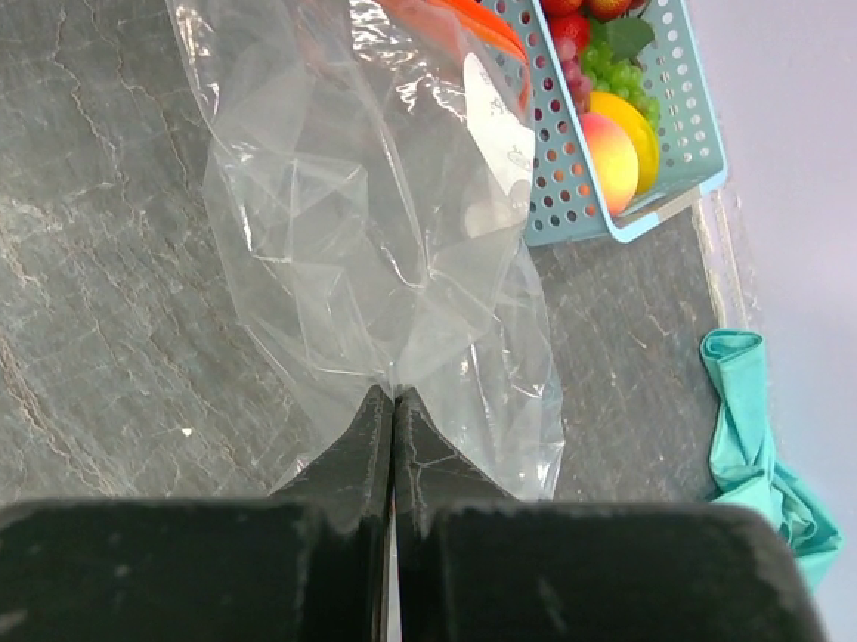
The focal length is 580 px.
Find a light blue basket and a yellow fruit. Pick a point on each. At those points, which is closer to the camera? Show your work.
Light blue basket: pixel (569, 210), depth ≈ 40.6 cm
Yellow fruit: pixel (618, 107), depth ≈ 46.5 cm
Depths: 40.6 < 46.5
Answer: light blue basket
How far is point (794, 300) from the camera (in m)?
0.62
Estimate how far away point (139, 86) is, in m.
0.29
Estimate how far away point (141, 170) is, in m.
0.29
